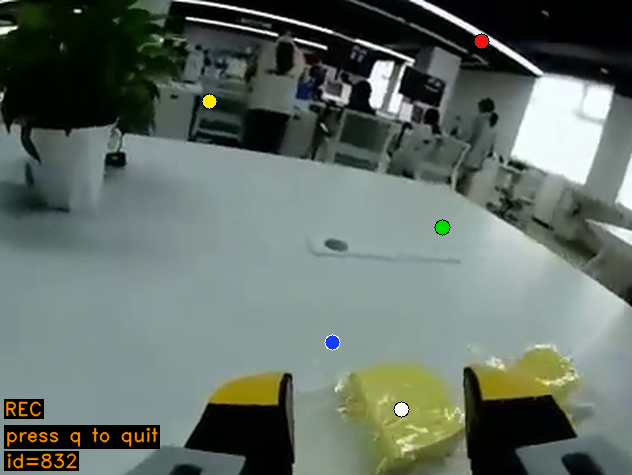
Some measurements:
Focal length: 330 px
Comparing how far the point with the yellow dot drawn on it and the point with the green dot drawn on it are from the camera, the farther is the point with the yellow dot drawn on it.
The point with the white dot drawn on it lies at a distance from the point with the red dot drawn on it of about 6.3 meters.
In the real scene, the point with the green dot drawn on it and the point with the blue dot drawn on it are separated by 0.5 meters, point to point.
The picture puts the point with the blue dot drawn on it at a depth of 0.3 meters.
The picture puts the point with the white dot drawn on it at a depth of 0.2 meters.
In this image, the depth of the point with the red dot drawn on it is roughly 4.6 meters.
